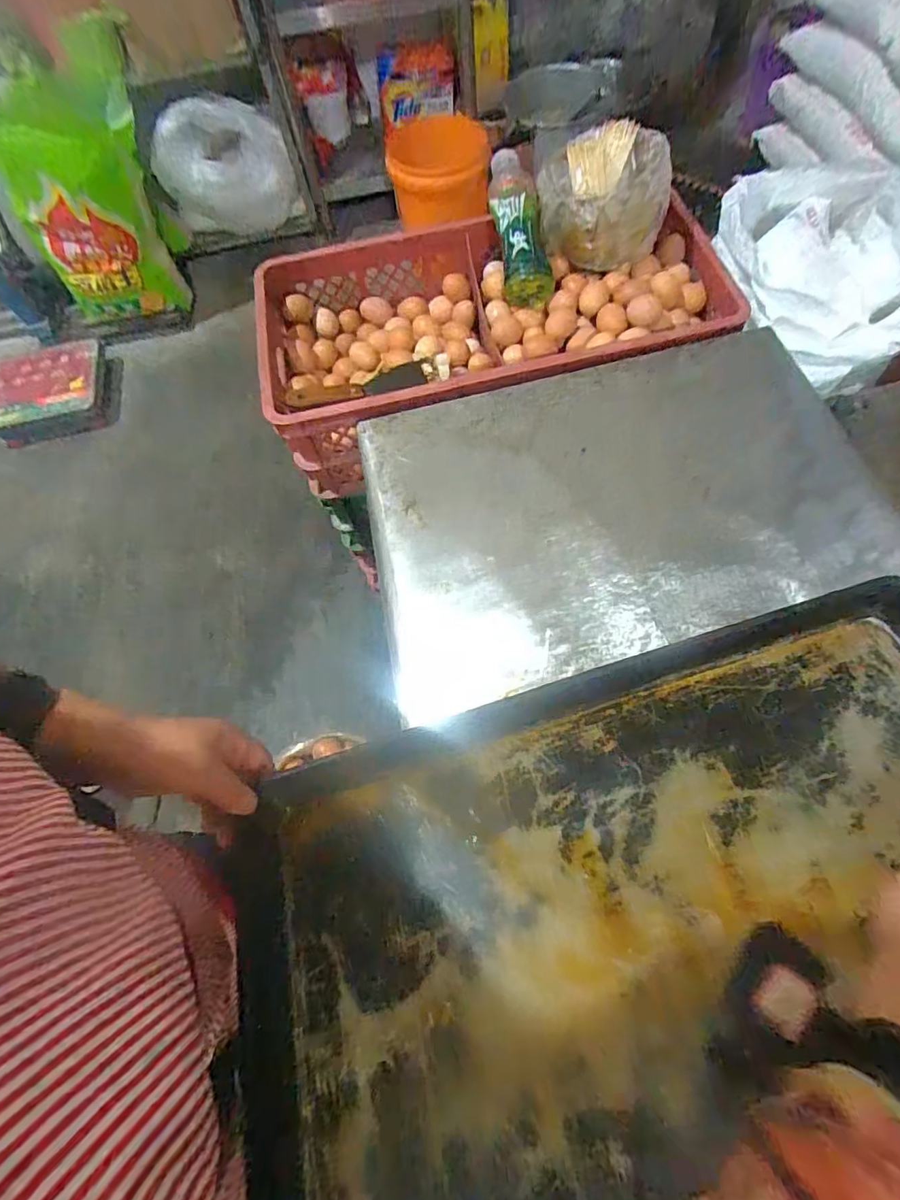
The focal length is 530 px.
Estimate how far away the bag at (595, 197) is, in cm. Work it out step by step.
Opposite edges: (606, 122), (605, 273)
Real size ≈ 22.4 cm
Size in the image = √((606 - 605)² + (273 - 122)²) = 151 px
Depth = focal length · real size / size in the image = 530 · 22.4 / 151 = 78.6 cm
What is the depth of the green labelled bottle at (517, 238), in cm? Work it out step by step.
Opposite edges: (505, 148), (533, 308)
Real size ≈ 24.4 cm
Size in the image = √((533 - 505)² + (308 - 148)²) = 162 px
Depth = focal length · real size / size in the image = 530 · 24.4 / 162 = 79.8 cm
